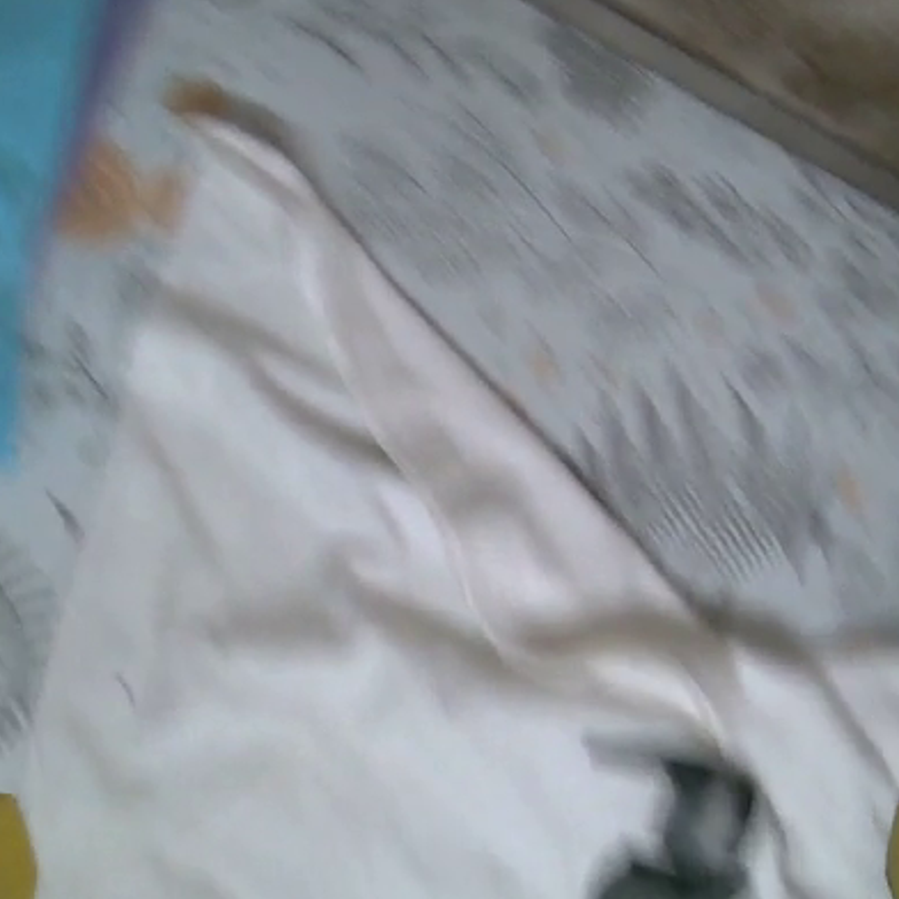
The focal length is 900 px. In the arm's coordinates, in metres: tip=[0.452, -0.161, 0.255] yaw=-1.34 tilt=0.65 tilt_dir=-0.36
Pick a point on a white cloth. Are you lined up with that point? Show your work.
White cloth: pixel (329, 822)
Where the gripper would land if lowered straight down: (187, 652)
Error right in the image: about 0.051 m
Error up in the image: about -0.064 m
Image right, in the arm's axes = (cos(yaw), sin(yaw)) = (cos(-1.34), sin(-1.34)) = (0.229, -0.973)
Image up, in the arm's axes = (-sin(yaw), cos(yaw)) = (0.973, 0.229)
Move = error right * image right + error up * image up = 0.051 * (0.229, -0.973) + (-0.064) * (0.973, 0.229) = (-0.051, -0.064) m
Goal = tip + move = (0.452, -0.161) + (-0.051, -0.064) = (0.401, -0.225) m
Distance to move = sqrt((-0.051)^2 + (-0.064)^2) = 0.082 m
Lined up (within 0.02 m)? 0.082 >= 0.02, so no
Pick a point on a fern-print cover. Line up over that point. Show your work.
Fern-print cover: pixel (838, 425)
Where the gripper would land if lowered straight down: (187, 652)
Error right in the image: about 0.303 m
Error up in the image: about 0.094 m
Image right, in the arm's axes = (cos(yaw), sin(yaw)) = (cos(-1.34), sin(-1.34)) = (0.229, -0.973)
Image up, in the arm's axes = (-sin(yaw), cos(yaw)) = (0.973, 0.229)
Move = error right * image right + error up * image up = 0.303 * (0.229, -0.973) + 0.094 * (0.973, 0.229) = (0.161, -0.273) m
Goal = tip + move = (0.452, -0.161) + (0.161, -0.273) = (0.613, -0.434) m
Distance to move = sqrt(0.161^2 + (-0.273)^2) = 0.317 m
Lined up already (within 0.02 m)? 0.317 >= 0.02, so no
